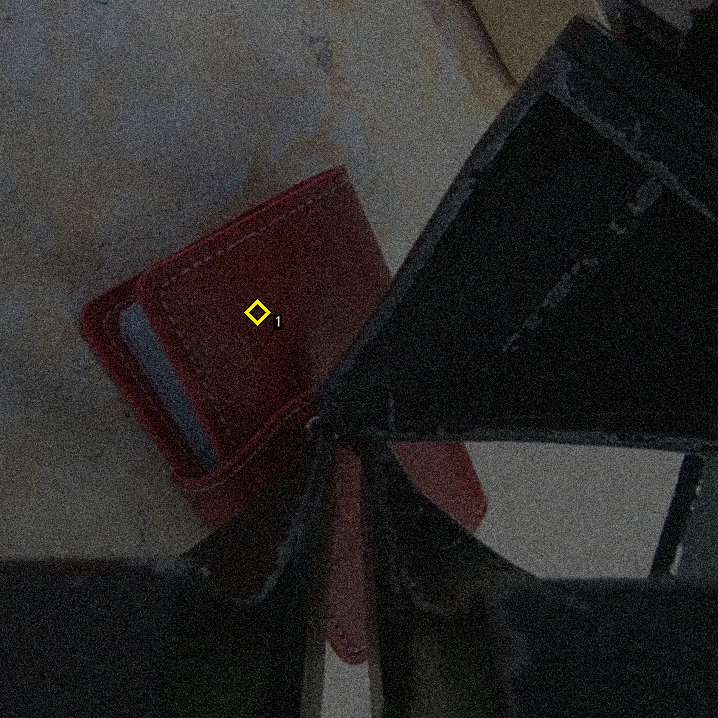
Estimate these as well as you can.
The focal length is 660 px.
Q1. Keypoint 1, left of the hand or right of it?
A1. left

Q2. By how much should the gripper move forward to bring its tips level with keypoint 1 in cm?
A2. 1.6 cm

